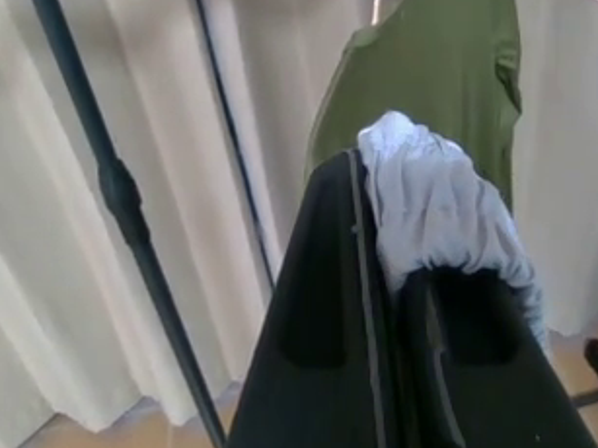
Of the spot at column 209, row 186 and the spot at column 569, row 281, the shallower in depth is the spot at column 209, row 186.
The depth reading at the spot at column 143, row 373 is 127 cm.
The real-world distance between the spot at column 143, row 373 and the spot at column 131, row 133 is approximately 56 cm.
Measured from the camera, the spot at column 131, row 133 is 92 cm away.
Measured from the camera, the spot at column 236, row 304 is 117 cm away.
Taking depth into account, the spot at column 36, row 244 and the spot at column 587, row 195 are 91 cm apart.
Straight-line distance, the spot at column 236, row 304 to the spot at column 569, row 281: 64 cm.
